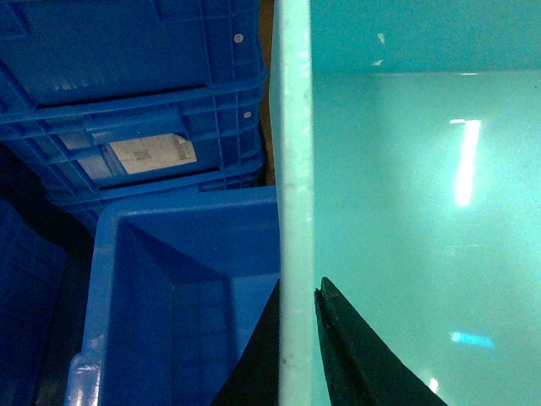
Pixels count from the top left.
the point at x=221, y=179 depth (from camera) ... 0.531 meters
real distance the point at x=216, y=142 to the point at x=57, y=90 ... 0.182 meters
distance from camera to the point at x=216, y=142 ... 0.459 meters
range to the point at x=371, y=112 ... 0.159 meters
